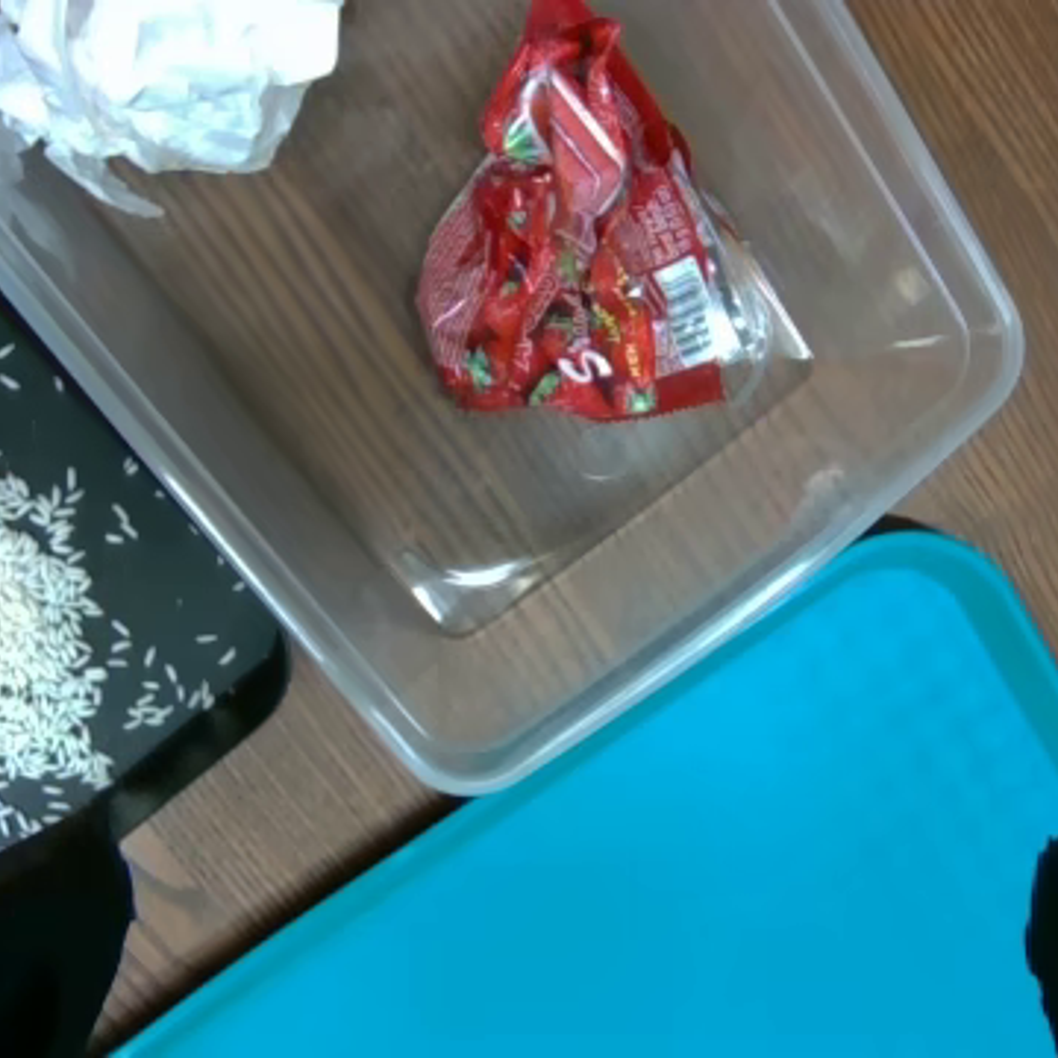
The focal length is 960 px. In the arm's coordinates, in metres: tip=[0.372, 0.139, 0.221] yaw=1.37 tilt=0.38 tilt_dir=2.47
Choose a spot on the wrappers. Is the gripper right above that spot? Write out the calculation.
Wrappers: pixel (577, 271)
Spot straight below the gripper: (458, 555)
Offset right in the picture ~ 0.034 m
Offset up in the picture ~ 0.090 m
Picture right, in the arm's axes = (cos(yaw), sin(yaw)) = (cos(1.37), sin(1.37)) = (0.199, 0.980)
Picture up, in the arm's axes = (-sin(yaw), cos(yaw)) = (-0.980, 0.199)
Move = offset right * picture right + offset up * picture up = 0.034 * (0.199, 0.980) + 0.090 * (-0.980, 0.199) = (-0.081, 0.051) m
Target = tip + move = (0.372, 0.139) + (-0.081, 0.051) = (0.291, 0.190) m
Distance to move = sqrt((-0.081)**2 + 0.051**2) = 0.096 m
Lined up (within 0.02 m)? 0.096 >= 0.02, so no
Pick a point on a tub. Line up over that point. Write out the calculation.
Tub: pixel (968, 280)
Spot straight below the gripper: (458, 555)
Offset right in the picture ~ 0.119 m
Offset up in the picture ~ 0.079 m
Picture right, in the arm's axes = (cos(yaw), sin(yaw)) = (cos(1.37), sin(1.37)) = (0.199, 0.980)
Picture up, in the arm's axes = (-sin(yaw), cos(yaw)) = (-0.980, 0.199)
Move = offset right * picture right + offset up * picture up = 0.119 * (0.199, 0.980) + 0.079 * (-0.980, 0.199) = (-0.054, 0.132) m
Target = tip + move = (0.372, 0.139) + (-0.054, 0.132) = (0.318, 0.271) m
Distance to move = sqrt((-0.054)**2 + 0.132**2) = 0.143 m
Lined up already (within 0.02 m)? 0.143 >= 0.02, so no
